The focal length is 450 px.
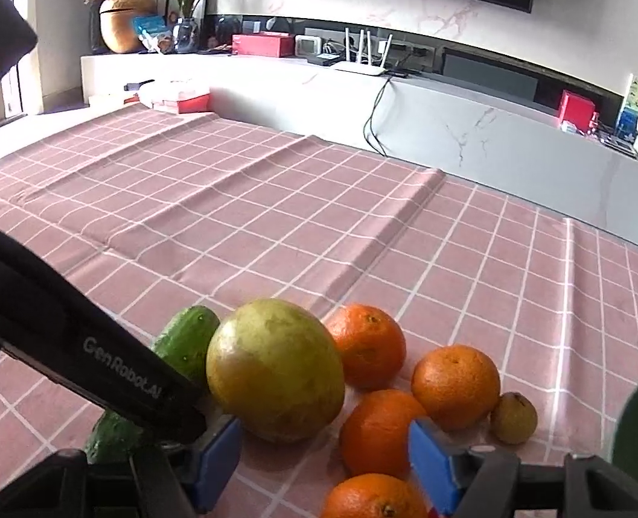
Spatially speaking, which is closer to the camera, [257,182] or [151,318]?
[151,318]

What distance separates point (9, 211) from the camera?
1.399 ft

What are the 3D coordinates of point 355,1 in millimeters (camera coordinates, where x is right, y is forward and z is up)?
(147, 1717, 1115)

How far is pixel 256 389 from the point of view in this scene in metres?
0.198

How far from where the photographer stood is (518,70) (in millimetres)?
1585

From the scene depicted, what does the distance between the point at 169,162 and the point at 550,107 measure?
162.1 cm

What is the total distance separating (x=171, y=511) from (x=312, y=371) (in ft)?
0.465

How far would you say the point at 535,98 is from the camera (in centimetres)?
161.0

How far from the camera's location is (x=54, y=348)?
119mm

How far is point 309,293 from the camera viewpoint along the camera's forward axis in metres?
0.336

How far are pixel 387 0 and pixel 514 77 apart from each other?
1.969 ft

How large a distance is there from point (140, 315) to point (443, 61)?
1.759 metres

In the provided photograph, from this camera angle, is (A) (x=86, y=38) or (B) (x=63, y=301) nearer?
(B) (x=63, y=301)

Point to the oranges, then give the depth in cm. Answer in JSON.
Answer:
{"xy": [382, 433], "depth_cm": 19.7}

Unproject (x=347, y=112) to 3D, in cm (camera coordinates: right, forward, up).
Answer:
(10.9, 172.5, 58.1)

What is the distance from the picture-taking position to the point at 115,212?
1.396 ft

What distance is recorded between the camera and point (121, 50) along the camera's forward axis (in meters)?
2.084

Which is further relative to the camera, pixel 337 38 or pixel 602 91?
pixel 337 38
